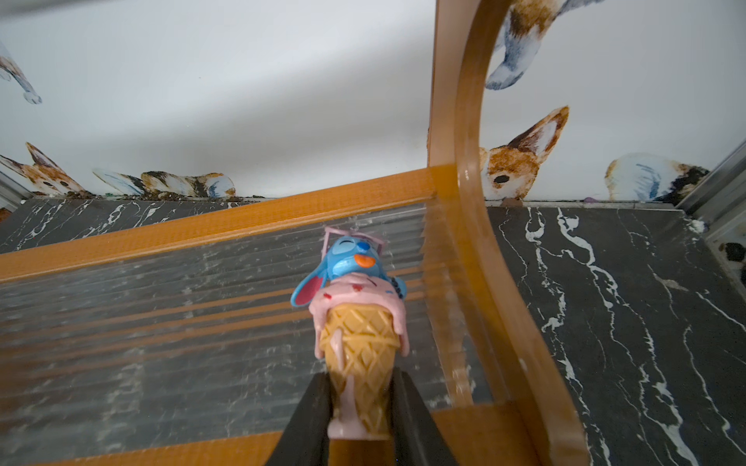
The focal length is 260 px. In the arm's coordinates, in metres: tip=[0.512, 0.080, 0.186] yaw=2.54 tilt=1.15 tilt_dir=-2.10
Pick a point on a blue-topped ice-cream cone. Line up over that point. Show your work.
Blue-topped ice-cream cone: at (359, 323)
Where the gripper would land: (363, 384)
Offset right in the picture ≈ 0.001 m
Offset up in the picture ≈ 0.016 m
Picture right, in the arm's axes = (cos(yaw), sin(yaw)) = (cos(2.54), sin(2.54)) = (-0.824, 0.566)
Picture up, in the arm's axes = (-sin(yaw), cos(yaw)) = (-0.566, -0.824)
Move = offset right × picture right + offset up × picture up = 0.001 × (-0.824, 0.566) + 0.016 × (-0.566, -0.824) = (-0.010, -0.013) m
Goal = tip + move = (0.512, 0.080) + (-0.010, -0.013) = (0.502, 0.067) m
Distance to move = √((-0.010)² + (-0.013)²) = 0.016 m
Lined up before moving (within 0.02 m)? 0.016 < 0.02, so yes
